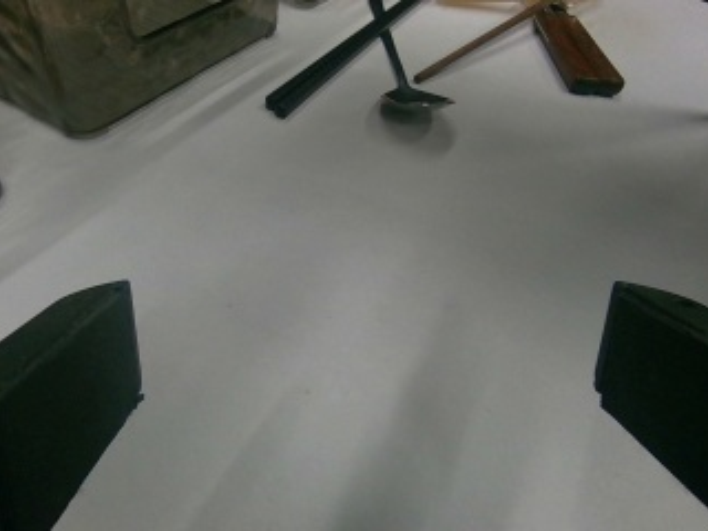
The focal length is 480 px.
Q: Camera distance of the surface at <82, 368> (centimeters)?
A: 6.8cm
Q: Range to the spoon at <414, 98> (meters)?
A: 0.249m
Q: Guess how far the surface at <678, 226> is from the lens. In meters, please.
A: 0.235m
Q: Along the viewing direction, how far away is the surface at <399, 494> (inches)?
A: 5.3in
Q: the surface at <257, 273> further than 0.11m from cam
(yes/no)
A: yes
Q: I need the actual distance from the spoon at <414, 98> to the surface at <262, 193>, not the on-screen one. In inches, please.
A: 4.0in
